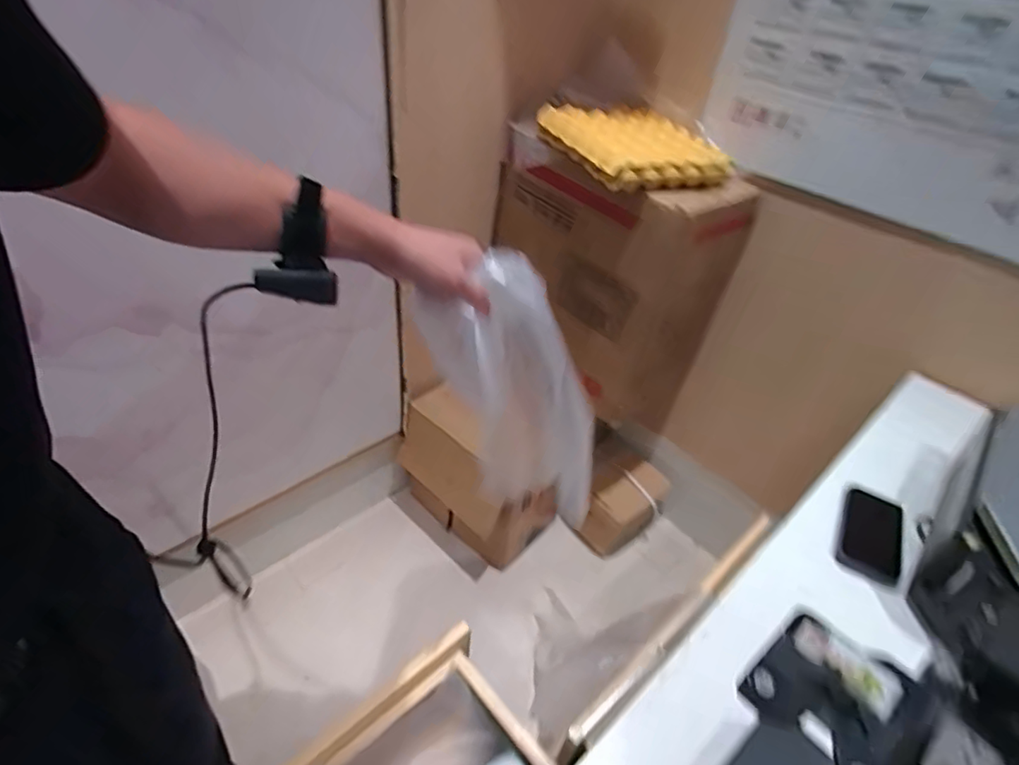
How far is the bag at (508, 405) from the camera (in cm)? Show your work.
Edges: (476, 272), (583, 522)
Actual size parallel to the image plane ≈ 29.0 cm
Apparent size = √((583 − 476)² + (522 − 272)²) = 272 px
Focal length ≈ 550 px
Depth = focal length × actual size ÷ apparent size = 550 × 29.0 ÷ 272 = 58.6 cm
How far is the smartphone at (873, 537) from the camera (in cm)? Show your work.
Edges: (868, 492), (868, 579)
Actual size parallel to the image plane ≈ 11.7 cm
Apparent size = 579 − 492 = 87 px
Depth = focal length × actual size ÷ apparent size = 550 × 11.7 ÷ 87 = 74.0 cm
